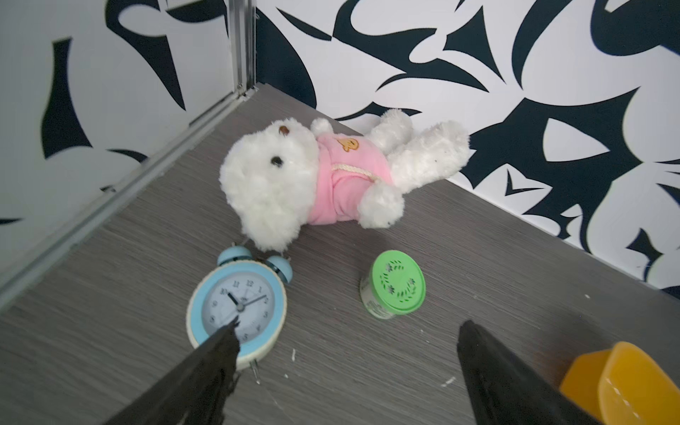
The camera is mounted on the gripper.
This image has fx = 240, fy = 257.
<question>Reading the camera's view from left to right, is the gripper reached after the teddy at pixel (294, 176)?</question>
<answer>yes</answer>
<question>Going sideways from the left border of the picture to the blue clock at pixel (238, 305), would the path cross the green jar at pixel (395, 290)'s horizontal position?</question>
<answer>no</answer>
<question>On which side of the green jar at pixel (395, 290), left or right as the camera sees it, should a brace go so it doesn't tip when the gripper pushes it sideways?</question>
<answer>right</answer>
